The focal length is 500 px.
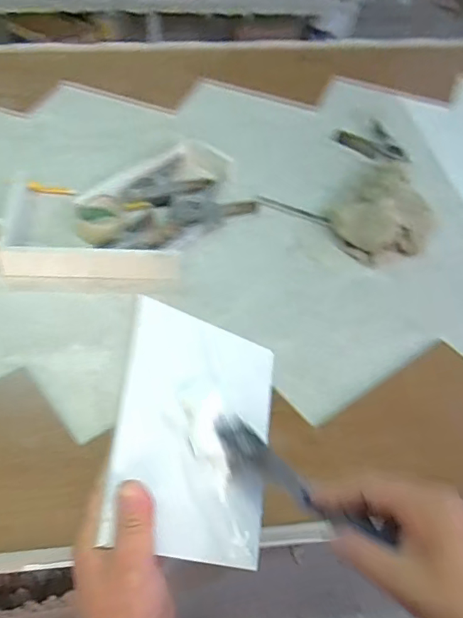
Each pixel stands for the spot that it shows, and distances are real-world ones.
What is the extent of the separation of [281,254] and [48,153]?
55.5cm

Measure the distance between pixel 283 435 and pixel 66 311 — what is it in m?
0.408

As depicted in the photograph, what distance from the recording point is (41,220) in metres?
0.917

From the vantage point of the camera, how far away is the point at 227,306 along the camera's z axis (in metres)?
0.859

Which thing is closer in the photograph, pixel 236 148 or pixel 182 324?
pixel 182 324

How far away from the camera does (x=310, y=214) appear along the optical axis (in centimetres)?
103.9

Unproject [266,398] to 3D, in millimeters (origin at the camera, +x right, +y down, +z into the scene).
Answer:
(29, 77, 419)

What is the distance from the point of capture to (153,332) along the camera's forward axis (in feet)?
1.245

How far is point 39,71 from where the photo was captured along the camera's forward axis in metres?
1.376

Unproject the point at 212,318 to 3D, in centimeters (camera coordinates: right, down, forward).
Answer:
(-3.4, 2.1, 83.9)

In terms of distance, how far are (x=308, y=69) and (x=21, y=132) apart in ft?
2.251

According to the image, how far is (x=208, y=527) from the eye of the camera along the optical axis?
345 millimetres

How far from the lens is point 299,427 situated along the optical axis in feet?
2.320

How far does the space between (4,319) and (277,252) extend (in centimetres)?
49.4

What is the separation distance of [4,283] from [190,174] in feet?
1.396

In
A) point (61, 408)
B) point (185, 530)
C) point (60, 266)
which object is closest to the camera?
point (185, 530)

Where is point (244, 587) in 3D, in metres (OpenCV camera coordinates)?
(0.041, 0.803, 1.317)

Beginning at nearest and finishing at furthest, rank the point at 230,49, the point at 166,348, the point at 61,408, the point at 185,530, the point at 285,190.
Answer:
the point at 185,530, the point at 166,348, the point at 61,408, the point at 285,190, the point at 230,49

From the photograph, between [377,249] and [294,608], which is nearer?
[377,249]

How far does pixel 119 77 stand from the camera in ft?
4.593

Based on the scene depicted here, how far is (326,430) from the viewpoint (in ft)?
2.328

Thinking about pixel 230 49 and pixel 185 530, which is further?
pixel 230 49

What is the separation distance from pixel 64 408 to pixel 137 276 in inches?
10.83
